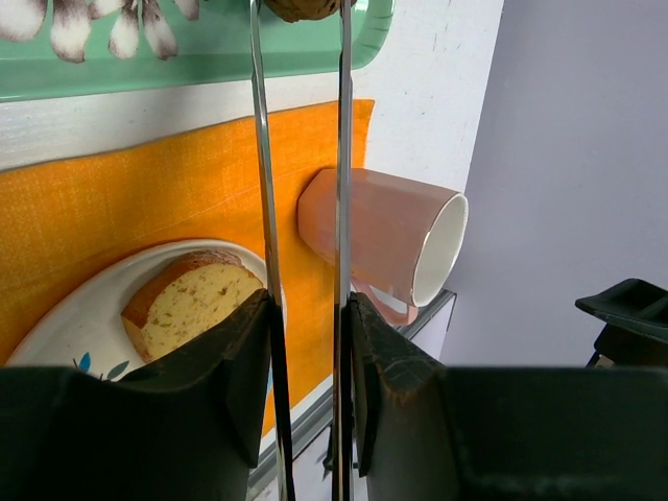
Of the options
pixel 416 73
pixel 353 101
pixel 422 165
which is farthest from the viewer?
pixel 422 165

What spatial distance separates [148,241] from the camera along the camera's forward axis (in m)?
0.215

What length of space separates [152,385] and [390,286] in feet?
0.726

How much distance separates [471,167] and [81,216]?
0.621 meters

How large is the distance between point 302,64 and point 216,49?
0.226 ft

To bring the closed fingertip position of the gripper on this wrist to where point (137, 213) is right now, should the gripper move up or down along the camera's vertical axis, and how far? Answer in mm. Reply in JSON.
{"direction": "up", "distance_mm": 37}

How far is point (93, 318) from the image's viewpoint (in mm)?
203

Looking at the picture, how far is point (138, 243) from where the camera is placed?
0.210 m

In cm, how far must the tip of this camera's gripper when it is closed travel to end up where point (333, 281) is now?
24.1

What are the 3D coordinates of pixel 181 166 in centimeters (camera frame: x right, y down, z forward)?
(-7.7, -4.7, 21.6)

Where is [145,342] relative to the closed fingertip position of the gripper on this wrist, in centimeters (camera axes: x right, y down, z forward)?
(-8.6, 2.8, 5.8)

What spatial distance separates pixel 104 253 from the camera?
0.647 ft

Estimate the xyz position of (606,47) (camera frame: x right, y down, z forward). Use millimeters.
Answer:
(360, -265, 519)

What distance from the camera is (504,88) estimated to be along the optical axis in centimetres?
60.5

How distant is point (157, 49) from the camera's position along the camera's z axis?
0.190 meters

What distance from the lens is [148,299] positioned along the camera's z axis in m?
0.207

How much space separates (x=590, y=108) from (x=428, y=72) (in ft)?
0.965

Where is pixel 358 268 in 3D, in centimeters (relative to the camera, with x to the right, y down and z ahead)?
(2.3, 1.0, 29.0)

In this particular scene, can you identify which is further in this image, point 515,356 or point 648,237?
point 515,356

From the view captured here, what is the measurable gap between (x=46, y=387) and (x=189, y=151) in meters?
0.201

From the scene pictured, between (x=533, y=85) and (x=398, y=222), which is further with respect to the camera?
(x=533, y=85)

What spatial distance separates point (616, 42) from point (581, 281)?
34.3cm

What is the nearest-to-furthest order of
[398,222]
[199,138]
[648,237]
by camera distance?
[199,138] < [398,222] < [648,237]

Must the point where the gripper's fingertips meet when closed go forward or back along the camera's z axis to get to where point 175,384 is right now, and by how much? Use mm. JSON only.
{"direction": "back", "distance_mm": 84}

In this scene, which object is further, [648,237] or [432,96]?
[648,237]

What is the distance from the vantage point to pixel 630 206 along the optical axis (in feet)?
1.871

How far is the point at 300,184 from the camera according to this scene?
0.304 m
